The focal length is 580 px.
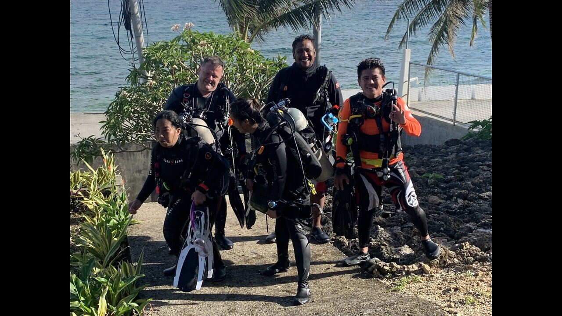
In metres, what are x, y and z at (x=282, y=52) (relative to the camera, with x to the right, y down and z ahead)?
(0.15, -8.12, 45.03)

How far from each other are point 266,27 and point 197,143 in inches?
360

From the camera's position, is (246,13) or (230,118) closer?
(230,118)

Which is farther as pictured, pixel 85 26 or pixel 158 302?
pixel 85 26

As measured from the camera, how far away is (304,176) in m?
4.76

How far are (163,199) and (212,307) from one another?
1081 mm

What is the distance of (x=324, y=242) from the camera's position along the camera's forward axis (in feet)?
20.1

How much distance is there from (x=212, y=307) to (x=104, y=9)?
73.5 metres

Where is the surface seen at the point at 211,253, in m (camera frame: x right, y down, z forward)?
(-0.60, 0.82, 5.01)

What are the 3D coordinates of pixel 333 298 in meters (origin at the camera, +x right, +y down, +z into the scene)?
(0.43, 1.16, 4.81)

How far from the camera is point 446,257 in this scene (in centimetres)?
530

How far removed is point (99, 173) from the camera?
7.79 m

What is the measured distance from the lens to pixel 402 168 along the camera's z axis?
5121 millimetres

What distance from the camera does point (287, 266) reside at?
538cm

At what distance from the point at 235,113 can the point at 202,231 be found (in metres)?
1.07

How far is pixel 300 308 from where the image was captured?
464 centimetres

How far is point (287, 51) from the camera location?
4469cm

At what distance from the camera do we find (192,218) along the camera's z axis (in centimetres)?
496

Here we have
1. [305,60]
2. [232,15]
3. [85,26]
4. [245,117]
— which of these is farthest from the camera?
[85,26]

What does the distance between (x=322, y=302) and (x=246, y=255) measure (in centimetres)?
138

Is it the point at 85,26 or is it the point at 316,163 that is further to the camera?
the point at 85,26

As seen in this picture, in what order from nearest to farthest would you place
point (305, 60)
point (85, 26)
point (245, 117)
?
point (245, 117) → point (305, 60) → point (85, 26)

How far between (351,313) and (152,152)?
2.18m
